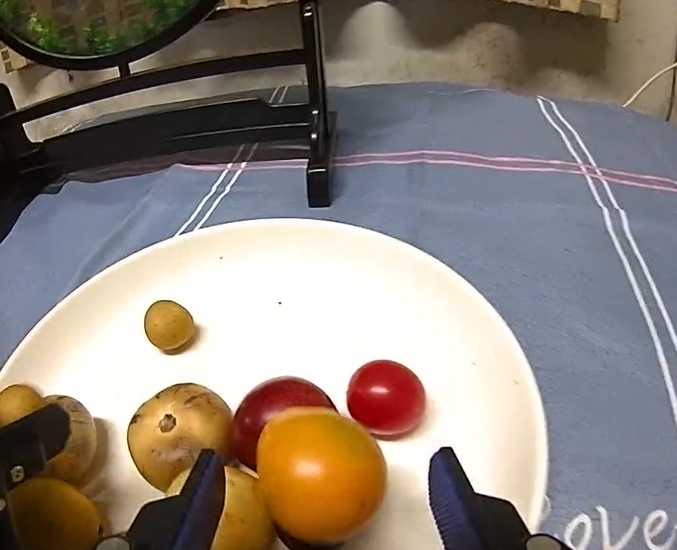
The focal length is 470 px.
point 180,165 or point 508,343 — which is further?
point 180,165

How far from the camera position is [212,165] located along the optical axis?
425 mm

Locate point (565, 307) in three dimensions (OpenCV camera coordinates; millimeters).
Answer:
(124, 15, 233)

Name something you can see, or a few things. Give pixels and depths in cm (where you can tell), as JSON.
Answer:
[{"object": "small red tomato", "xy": [386, 398], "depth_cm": 17.4}, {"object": "red plum", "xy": [276, 403]}, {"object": "orange", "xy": [320, 476], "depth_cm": 11.8}, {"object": "little brown fruit", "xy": [169, 325], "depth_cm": 22.2}, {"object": "blue tablecloth", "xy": [675, 272], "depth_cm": 24.3}]

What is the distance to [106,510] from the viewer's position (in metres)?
0.165

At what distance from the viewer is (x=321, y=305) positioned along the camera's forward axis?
247mm

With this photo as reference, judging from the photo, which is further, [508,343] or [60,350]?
[60,350]

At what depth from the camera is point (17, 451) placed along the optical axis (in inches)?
4.40

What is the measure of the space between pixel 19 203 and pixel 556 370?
516mm

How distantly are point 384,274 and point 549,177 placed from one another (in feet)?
0.621

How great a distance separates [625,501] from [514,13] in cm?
96.1

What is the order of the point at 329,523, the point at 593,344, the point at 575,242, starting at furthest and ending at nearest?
1. the point at 575,242
2. the point at 593,344
3. the point at 329,523

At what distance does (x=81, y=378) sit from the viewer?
0.716 feet

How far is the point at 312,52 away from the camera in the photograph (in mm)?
343

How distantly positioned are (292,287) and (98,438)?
131 mm

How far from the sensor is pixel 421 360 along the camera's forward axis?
211 mm

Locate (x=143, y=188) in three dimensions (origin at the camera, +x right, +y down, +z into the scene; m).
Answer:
(-0.176, -0.084, 0.396)

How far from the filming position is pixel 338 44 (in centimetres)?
93.0
